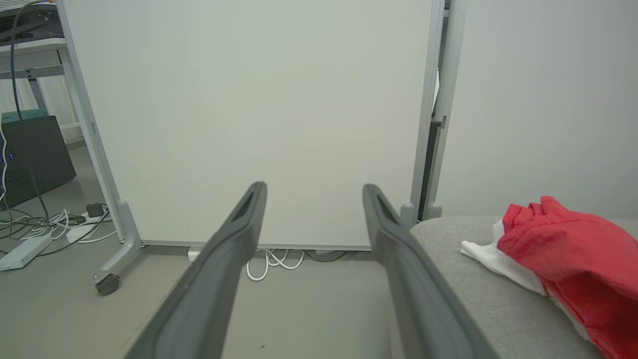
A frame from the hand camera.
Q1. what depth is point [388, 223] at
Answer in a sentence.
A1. The camera is 3.2 inches from point [388, 223].

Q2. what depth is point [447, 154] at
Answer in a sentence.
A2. The camera is 26.3 inches from point [447, 154].

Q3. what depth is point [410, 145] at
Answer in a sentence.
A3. The camera is 26.3 inches from point [410, 145].

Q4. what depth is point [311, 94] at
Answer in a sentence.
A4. The camera is 25.2 inches from point [311, 94].

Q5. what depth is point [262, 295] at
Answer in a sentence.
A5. The camera is 28.7 inches from point [262, 295].

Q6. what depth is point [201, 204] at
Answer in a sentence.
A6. The camera is 31.4 inches from point [201, 204].

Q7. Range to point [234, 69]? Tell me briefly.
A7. Estimated at 24.9 inches.

